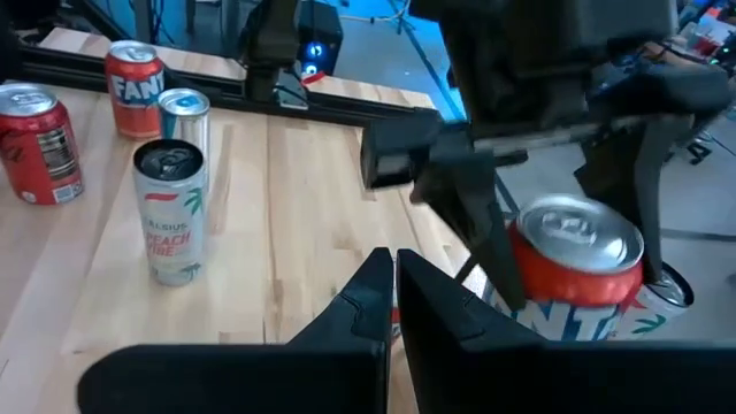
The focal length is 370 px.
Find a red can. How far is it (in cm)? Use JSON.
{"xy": [133, 67], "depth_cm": 46.6}
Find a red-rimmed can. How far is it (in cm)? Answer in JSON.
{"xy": [576, 242], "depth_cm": 17.0}
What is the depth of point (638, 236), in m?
0.171
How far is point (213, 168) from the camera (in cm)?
54.0
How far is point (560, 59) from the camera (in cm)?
15.1
